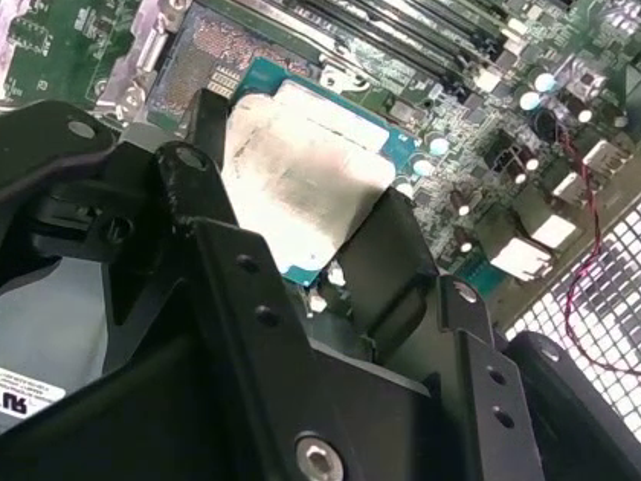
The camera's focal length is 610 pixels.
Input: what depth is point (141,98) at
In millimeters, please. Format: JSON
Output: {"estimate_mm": 249}
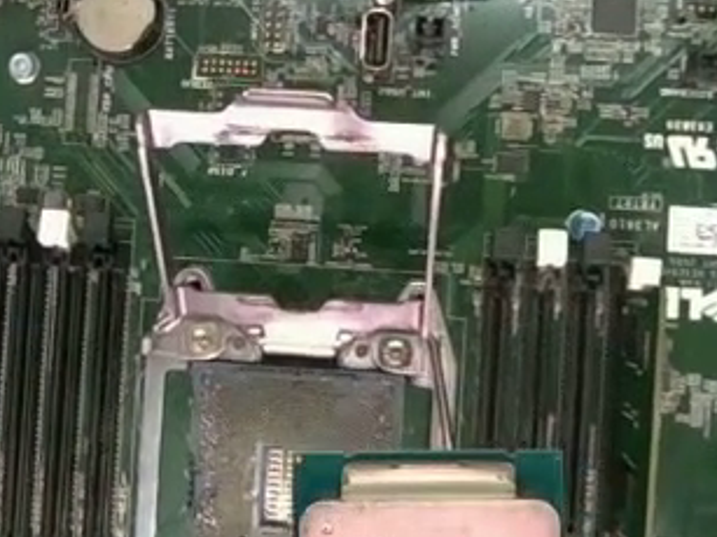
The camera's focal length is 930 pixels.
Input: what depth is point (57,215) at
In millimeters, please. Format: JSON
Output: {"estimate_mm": 215}
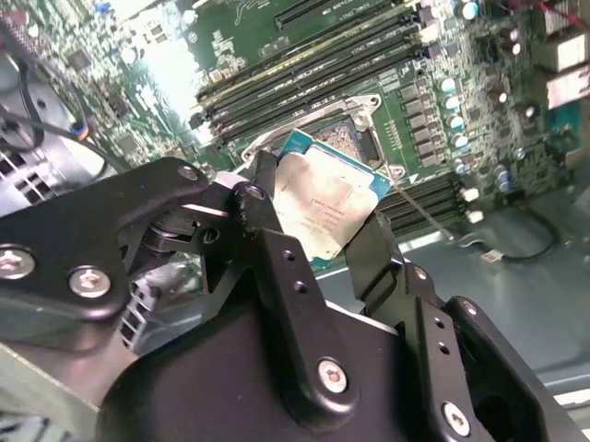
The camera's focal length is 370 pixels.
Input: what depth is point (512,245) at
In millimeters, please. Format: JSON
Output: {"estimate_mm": 251}
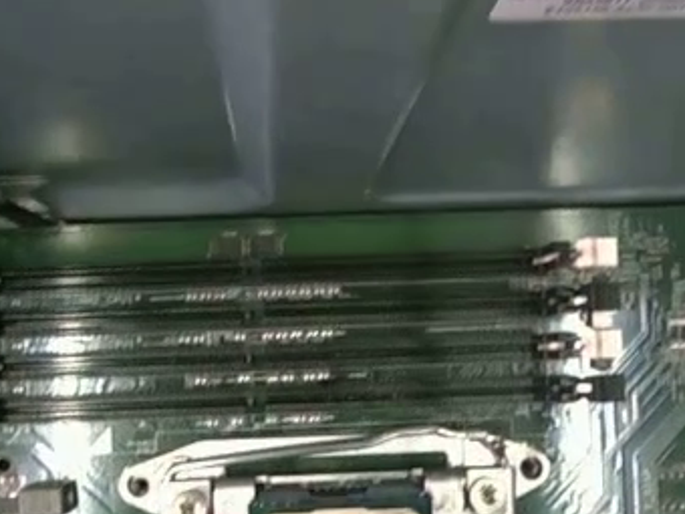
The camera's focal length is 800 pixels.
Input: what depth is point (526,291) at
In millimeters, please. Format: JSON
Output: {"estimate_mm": 195}
